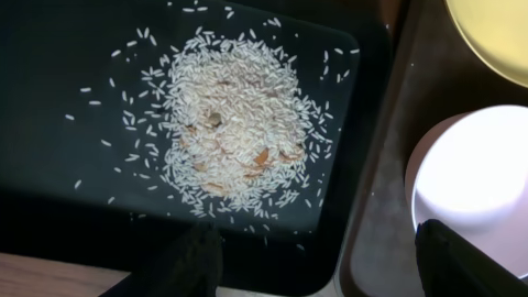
In the pointing direction, the distance still to close between the jaws and the black tray @ (37,35) is 15.6 centimeters.
To reach the black tray @ (37,35), the hand has to go left.
